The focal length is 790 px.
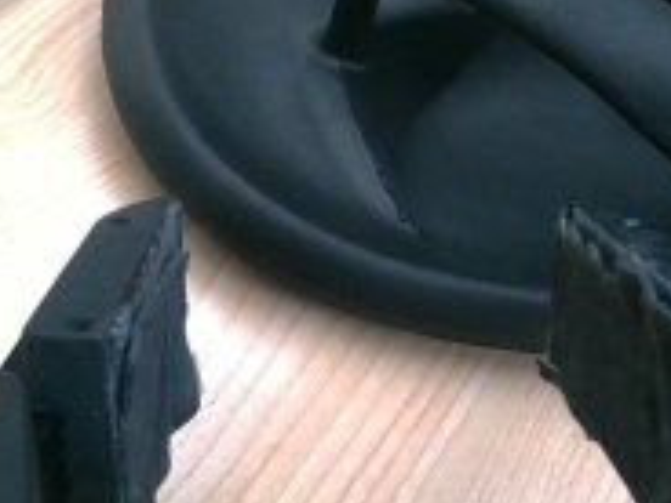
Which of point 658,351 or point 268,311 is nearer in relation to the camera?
point 658,351

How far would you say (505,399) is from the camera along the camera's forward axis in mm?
182

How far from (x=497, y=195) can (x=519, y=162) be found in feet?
0.04

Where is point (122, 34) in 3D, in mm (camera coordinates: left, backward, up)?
(47, -171, 48)

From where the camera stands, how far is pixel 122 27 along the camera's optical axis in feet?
0.56

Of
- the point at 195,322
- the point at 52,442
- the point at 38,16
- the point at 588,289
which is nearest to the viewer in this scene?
the point at 52,442

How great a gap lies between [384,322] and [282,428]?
0.110 feet

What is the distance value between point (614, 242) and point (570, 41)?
82mm

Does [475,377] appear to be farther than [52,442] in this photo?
Yes

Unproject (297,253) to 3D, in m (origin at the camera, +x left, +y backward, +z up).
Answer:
(0.008, -0.165, 0.000)

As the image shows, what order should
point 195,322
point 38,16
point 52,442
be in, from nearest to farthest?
point 52,442 < point 195,322 < point 38,16

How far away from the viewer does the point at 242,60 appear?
0.18 metres

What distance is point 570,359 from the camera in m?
0.10

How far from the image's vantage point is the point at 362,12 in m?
0.18

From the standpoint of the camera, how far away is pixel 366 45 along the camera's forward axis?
192 millimetres

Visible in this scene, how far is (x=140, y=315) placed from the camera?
0.08 metres

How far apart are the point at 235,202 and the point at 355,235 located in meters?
0.03

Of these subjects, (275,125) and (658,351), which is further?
(275,125)

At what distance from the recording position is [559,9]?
16.4 centimetres

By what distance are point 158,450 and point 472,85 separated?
13.9 cm

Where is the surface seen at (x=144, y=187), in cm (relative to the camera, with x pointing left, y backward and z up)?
(4.3, -17.4, 1.4)

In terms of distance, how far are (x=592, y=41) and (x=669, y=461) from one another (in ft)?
0.35

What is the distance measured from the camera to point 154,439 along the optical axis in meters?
0.09
